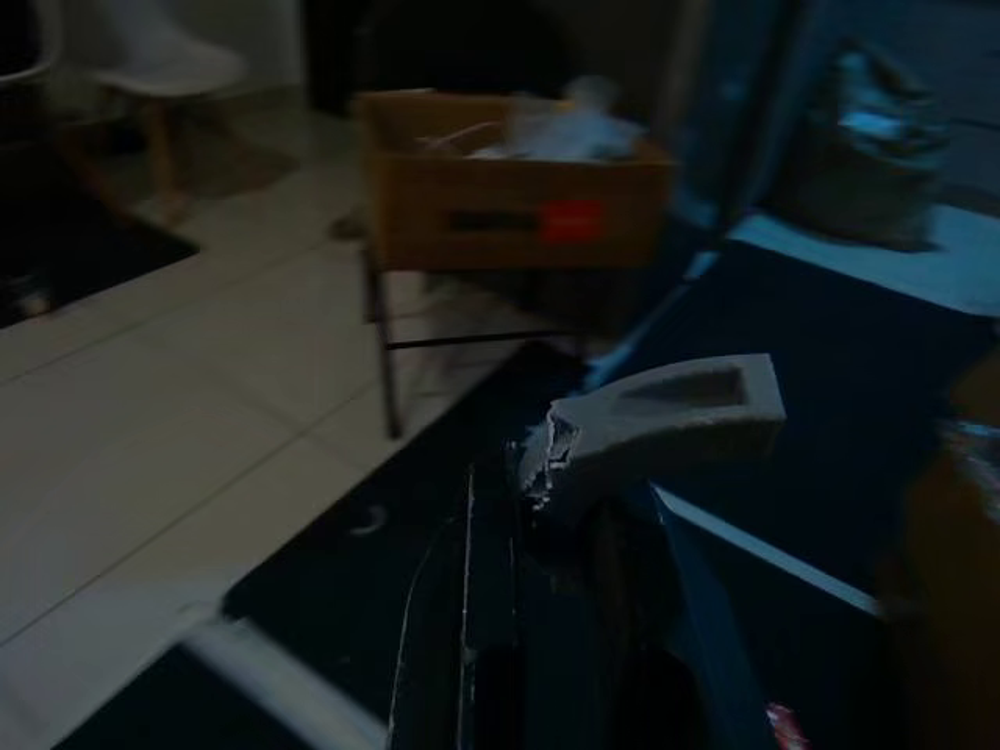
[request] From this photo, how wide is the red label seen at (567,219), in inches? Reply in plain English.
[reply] The width of the red label seen at (567,219) is 2.4 inches.
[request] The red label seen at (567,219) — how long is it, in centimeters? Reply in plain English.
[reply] At full length, the red label seen at (567,219) measures close to 9.2 centimeters.
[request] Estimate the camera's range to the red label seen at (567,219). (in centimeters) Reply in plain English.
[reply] From the lens, the red label seen at (567,219) is about 94.4 centimeters away.
